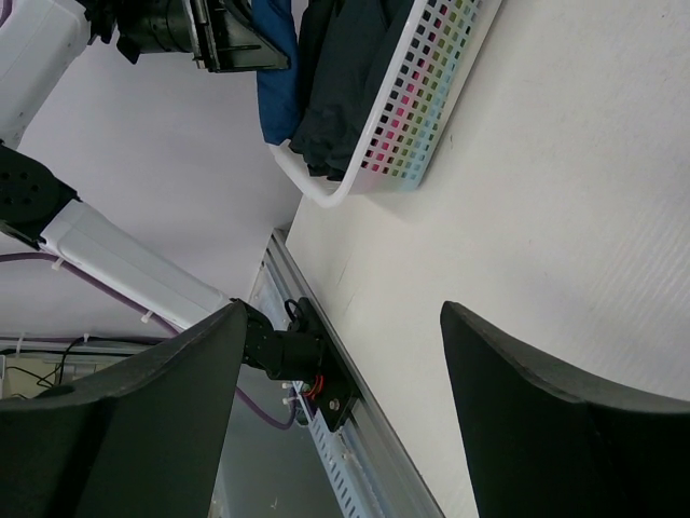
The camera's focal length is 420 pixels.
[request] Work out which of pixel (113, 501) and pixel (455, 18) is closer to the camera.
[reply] pixel (113, 501)
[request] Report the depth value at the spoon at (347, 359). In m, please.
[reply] Not in the image.
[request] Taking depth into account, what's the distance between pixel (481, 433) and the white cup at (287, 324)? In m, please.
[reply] Not in the image.
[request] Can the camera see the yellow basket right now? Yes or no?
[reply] No.
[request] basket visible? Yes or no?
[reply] Yes.
